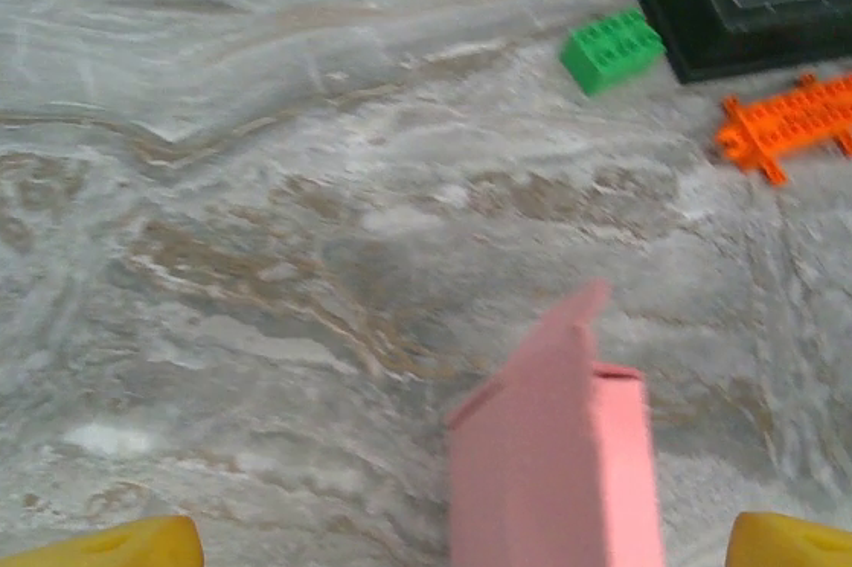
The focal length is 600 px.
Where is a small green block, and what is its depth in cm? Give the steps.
Pixel: (607, 51)
Edges: (569, 70), (651, 29)
Size in the image = sqrt((651 - 569)^2 + (70 - 29)^2) = 92 px
Actual size ≈ 5.0 cm
Distance from the camera = focal length * actual size / size in the image = 600 * 5.0 / 92 = 32.6 cm
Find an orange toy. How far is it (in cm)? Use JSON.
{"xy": [797, 119], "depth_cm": 33.8}
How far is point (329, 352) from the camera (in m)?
0.266
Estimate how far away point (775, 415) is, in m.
0.299
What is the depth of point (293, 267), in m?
0.275
